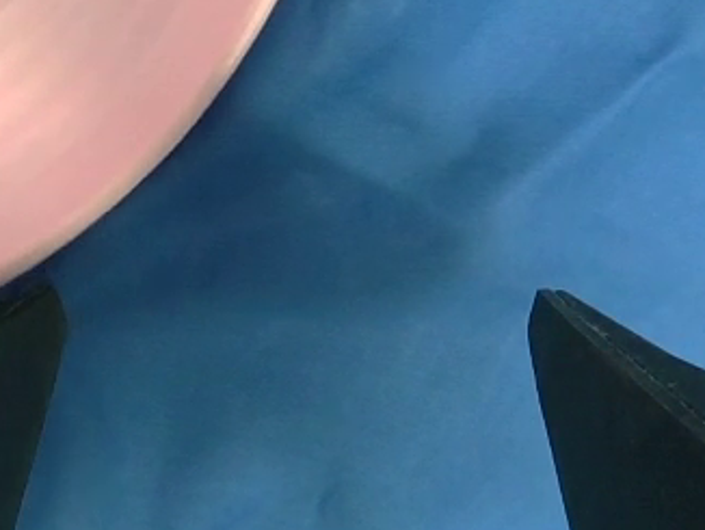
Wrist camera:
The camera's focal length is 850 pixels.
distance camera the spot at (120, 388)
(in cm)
approximately 15.5 centimeters

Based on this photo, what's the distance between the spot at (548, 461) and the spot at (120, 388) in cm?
approximately 9.7 centimeters

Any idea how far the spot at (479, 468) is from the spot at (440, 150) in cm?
approximately 7.1 centimeters

